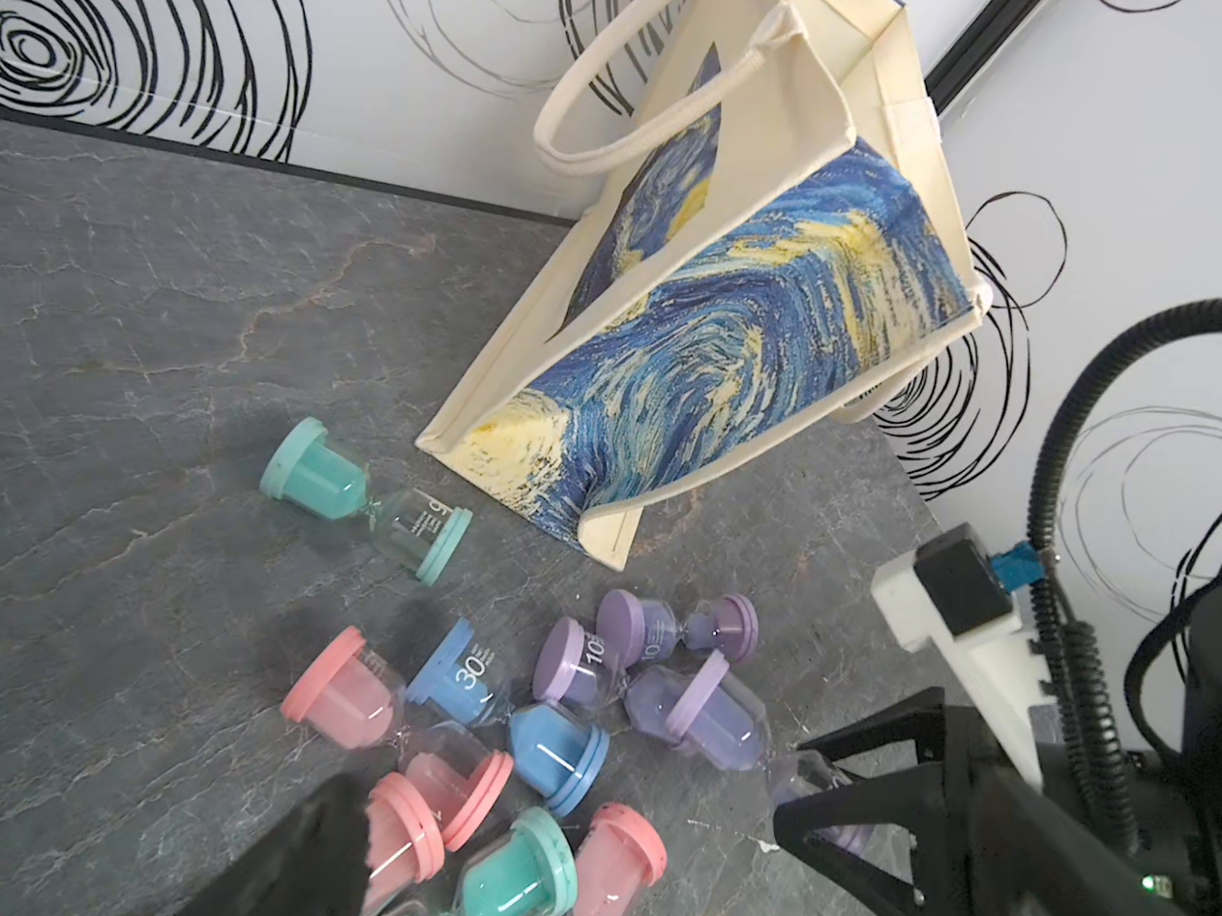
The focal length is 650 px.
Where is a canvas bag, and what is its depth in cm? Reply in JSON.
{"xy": [760, 279], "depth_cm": 34.1}
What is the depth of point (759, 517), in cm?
56.7
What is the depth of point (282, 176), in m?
0.476
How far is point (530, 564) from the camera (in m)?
0.416
